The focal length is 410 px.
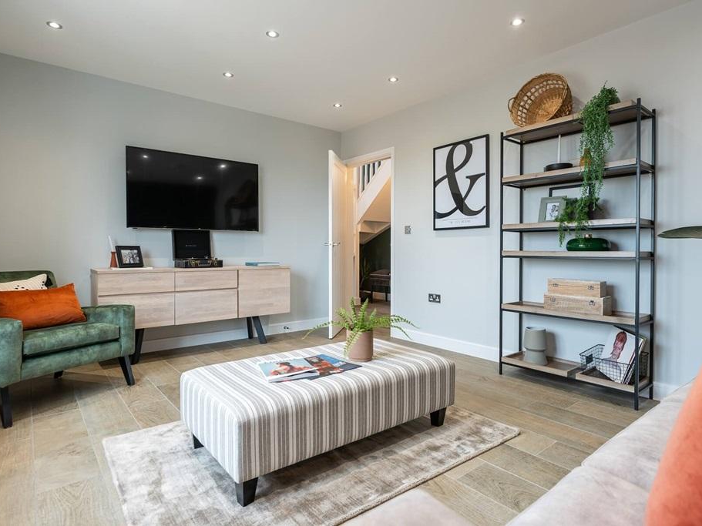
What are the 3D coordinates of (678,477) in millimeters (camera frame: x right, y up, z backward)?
(384, -252, -471)

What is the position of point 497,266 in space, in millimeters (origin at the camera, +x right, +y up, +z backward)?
(1252, -33, -3458)

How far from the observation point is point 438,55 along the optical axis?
309 centimetres

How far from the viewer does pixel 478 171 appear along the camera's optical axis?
11.7ft

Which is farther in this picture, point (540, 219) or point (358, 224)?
point (358, 224)

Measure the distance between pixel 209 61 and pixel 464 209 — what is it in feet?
8.10

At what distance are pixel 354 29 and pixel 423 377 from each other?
2.30 m

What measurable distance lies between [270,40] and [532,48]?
1912 millimetres

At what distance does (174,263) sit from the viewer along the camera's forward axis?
3.90 metres

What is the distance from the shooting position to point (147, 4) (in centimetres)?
248

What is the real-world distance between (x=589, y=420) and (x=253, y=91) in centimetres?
373

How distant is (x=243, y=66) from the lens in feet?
10.9

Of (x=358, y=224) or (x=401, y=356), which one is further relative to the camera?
(x=358, y=224)

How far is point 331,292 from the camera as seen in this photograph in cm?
428

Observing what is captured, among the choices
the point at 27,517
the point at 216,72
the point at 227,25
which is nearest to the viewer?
the point at 27,517

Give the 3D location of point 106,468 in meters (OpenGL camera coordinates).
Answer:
(-1.06, -0.89, -1.79)

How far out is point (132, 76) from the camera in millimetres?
3577

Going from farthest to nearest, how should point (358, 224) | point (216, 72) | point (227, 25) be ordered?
point (358, 224) > point (216, 72) > point (227, 25)

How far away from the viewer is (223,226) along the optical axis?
4213mm

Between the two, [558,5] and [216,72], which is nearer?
[558,5]

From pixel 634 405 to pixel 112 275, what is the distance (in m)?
3.78

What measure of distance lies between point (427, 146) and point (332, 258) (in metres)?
1.48

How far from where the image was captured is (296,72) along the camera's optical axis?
135 inches
